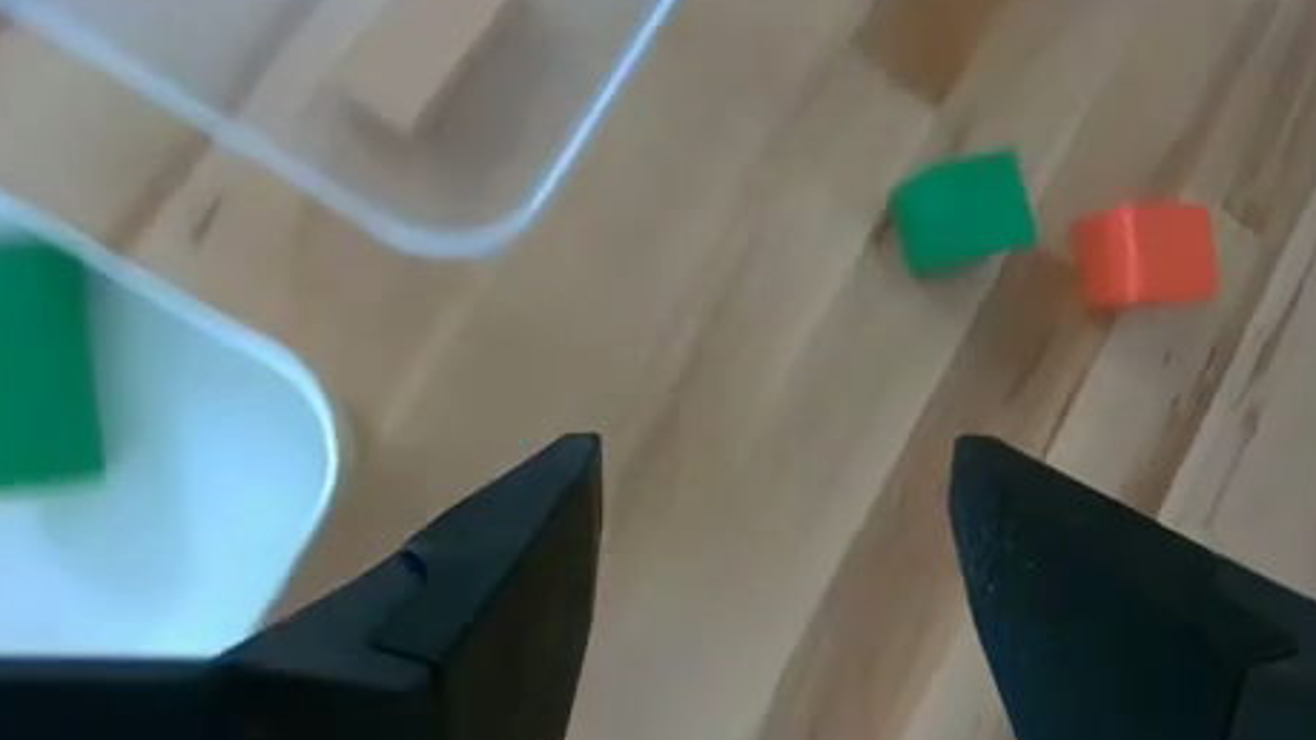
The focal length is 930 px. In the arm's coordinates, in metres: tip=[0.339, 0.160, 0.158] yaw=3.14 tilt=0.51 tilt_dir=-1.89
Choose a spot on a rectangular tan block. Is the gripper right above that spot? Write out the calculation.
Rectangular tan block: at (411, 53)
Going straight down, the gripper lands at: (649, 460)
Error right in the image ≈ -0.070 m
Error up in the image ≈ 0.115 m
Image right, in the arm's axes = (cos(yaw), sin(yaw)) = (cos(3.14), sin(3.14)) = (-1.000, 0.002)
Image up, in the arm's axes = (-sin(yaw), cos(yaw)) = (-0.002, -1.000)
Move = error right × image right + error up × image up = -0.070 × (-1.000, 0.002) + 0.115 × (-0.002, -1.000) = (0.070, -0.115) m
Goal = tip + move = (0.339, 0.160) + (0.070, -0.115) = (0.409, 0.045) m
Distance to move = √(0.070² + (-0.115)²) = 0.135 m
Lined up (within 0.02 m)? 0.135 ≥ 0.02, so no
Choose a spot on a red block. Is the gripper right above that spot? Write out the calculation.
Red block: at (1145, 250)
Going straight down, the gripper lands at: (649, 460)
Error right in the image ≈ 0.152 m
Error up in the image ≈ 0.063 m
Image right, in the arm's axes = (cos(yaw), sin(yaw)) = (cos(3.14), sin(3.14)) = (-1.000, 0.002)
Image up, in the arm's axes = (-sin(yaw), cos(yaw)) = (-0.002, -1.000)
Move = error right × image right + error up × image up = 0.152 × (-1.000, 0.002) + 0.063 × (-0.002, -1.000) = (-0.152, -0.063) m
Goal = tip + move = (0.339, 0.160) + (-0.152, -0.063) = (0.187, 0.097) m
Distance to move = √((-0.152)² + (-0.063)²) = 0.165 m
Lined up (within 0.02 m)? 0.165 ≥ 0.02, so no
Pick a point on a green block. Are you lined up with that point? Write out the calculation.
Green block: at (18, 288)
Going straight down, the gripper lands at: (649, 460)
Error right in the image ≈ -0.158 m
Error up in the image ≈ 0.044 m
Image right, in the arm's axes = (cos(yaw), sin(yaw)) = (cos(3.14), sin(3.14)) = (-1.000, 0.002)
Image up, in the arm's axes = (-sin(yaw), cos(yaw)) = (-0.002, -1.000)
Move = error right × image right + error up × image up = -0.158 × (-1.000, 0.002) + 0.044 × (-0.002, -1.000) = (0.158, -0.044) m
Goal = tip + move = (0.339, 0.160) + (0.158, -0.044) = (0.497, 0.116) m
Distance to move = √(0.158² + (-0.044)²) = 0.164 m
Lined up (within 0.02 m)? 0.164 ≥ 0.02, so no
